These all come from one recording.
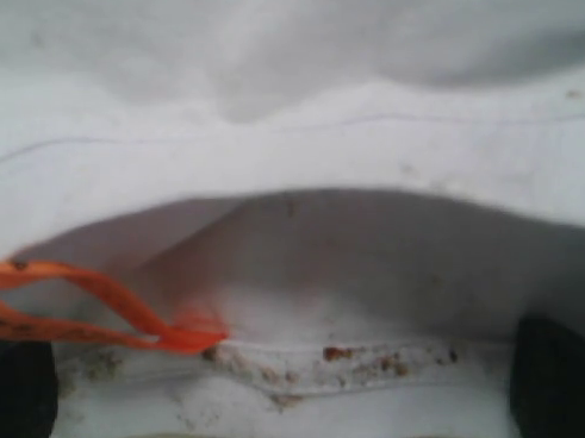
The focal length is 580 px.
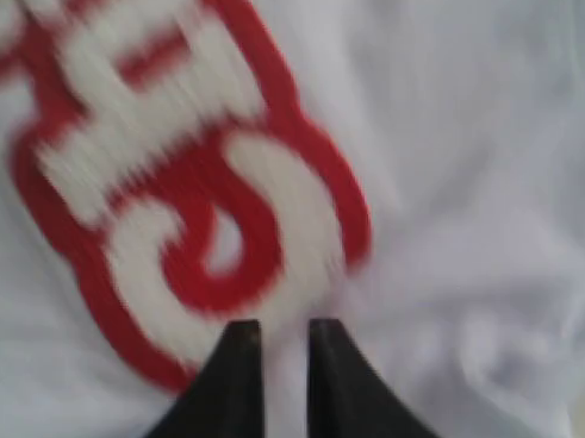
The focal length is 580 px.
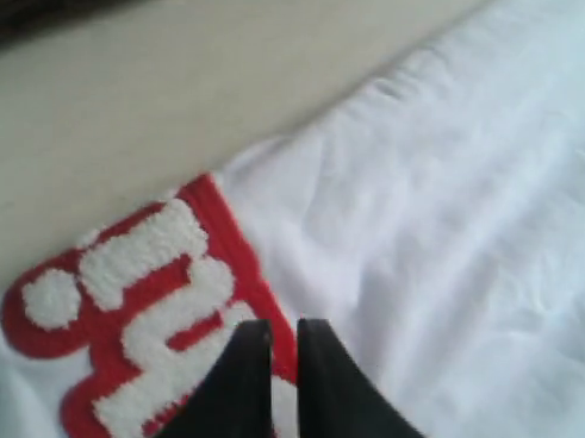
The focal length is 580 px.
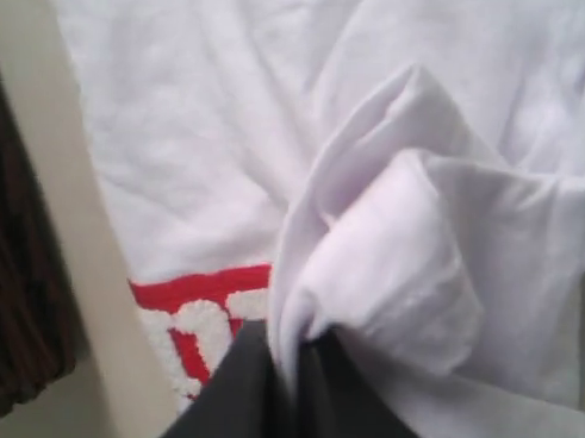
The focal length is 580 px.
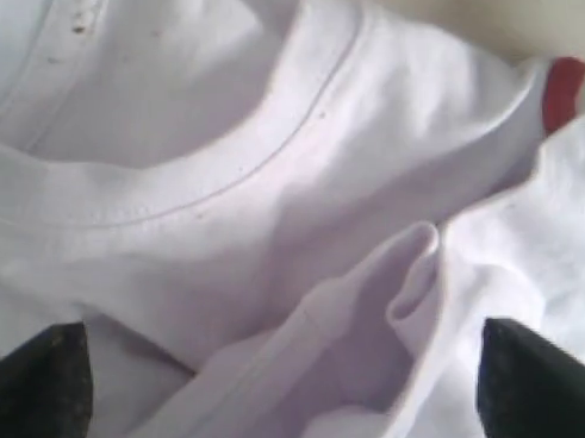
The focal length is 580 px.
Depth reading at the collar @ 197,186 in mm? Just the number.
137
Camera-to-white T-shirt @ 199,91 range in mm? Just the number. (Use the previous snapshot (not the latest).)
229
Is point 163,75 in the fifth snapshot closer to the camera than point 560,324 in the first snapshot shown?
no
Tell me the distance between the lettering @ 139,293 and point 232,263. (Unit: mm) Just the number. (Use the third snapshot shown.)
39
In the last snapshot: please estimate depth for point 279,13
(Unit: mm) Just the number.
144
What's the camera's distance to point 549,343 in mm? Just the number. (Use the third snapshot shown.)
260
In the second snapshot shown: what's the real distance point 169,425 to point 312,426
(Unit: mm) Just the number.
36
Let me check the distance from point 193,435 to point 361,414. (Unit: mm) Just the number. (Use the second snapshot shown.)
23
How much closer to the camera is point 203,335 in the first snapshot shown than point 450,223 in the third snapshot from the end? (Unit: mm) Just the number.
147
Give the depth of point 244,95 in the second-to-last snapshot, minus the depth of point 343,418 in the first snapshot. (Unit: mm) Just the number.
92
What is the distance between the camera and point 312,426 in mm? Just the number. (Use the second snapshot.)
108
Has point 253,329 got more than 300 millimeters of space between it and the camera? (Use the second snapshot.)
no
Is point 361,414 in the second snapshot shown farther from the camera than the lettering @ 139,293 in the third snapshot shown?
no
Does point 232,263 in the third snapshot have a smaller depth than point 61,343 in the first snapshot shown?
no
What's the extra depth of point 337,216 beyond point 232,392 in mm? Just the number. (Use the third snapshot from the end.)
166
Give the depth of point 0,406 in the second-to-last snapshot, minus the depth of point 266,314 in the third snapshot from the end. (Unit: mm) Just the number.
73
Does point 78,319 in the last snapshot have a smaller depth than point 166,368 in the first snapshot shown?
no
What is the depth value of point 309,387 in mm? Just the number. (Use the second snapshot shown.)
107
